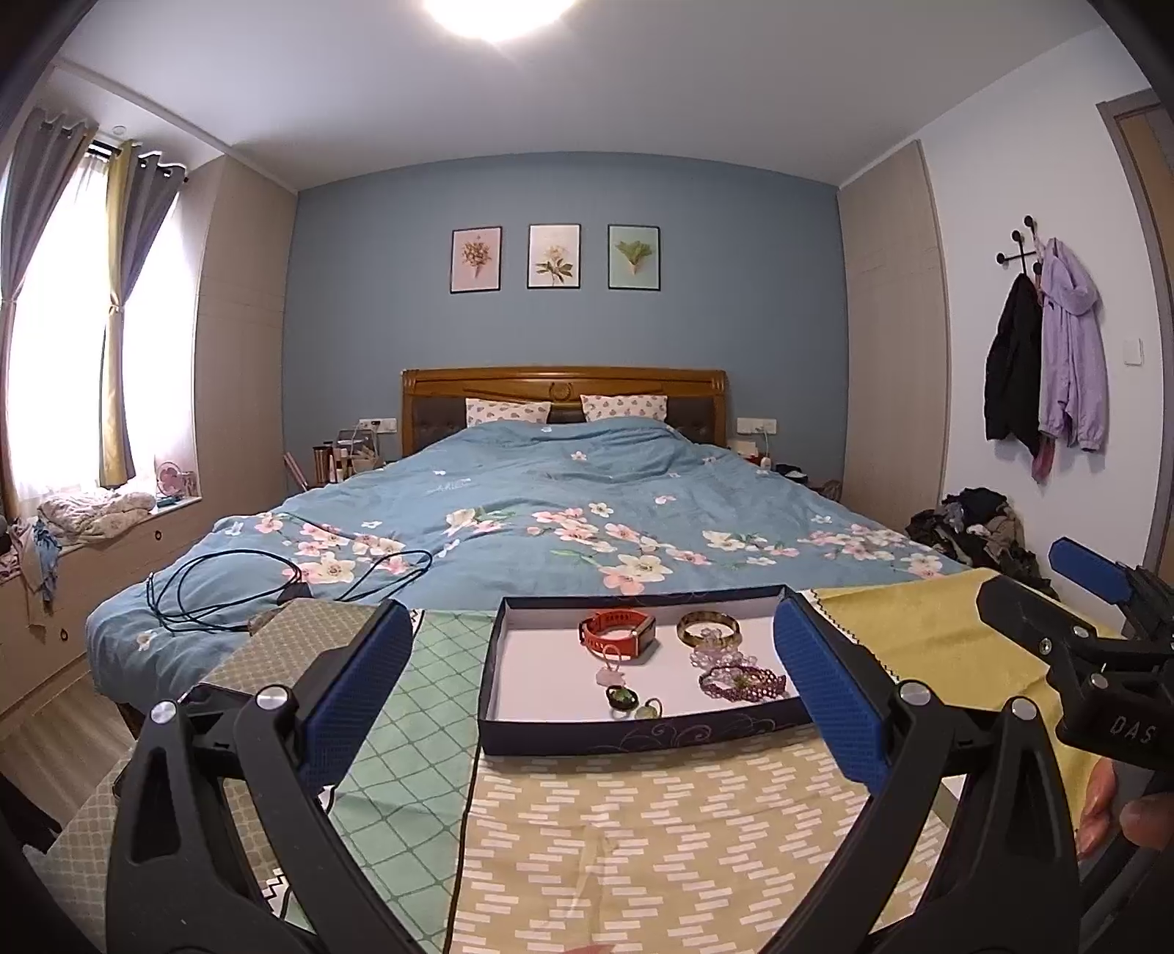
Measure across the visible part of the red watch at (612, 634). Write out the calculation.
Real size ≈ 6.6 cm
Opposite edges: (580, 634), (654, 634)
Size in the image = 654 − 580 = 74 px
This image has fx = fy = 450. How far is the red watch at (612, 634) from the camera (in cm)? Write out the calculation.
Distance = focal length × real size ÷ size in the image = 450 × 6.6 ÷ 74 = 40.1 cm
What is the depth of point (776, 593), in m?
0.45
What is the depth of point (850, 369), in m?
2.47
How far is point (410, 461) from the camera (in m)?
1.75
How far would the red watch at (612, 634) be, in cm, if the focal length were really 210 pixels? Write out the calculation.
Distance = focal length × real size ÷ size in the image = 210 × 6.6 ÷ 74 = 18.7 cm
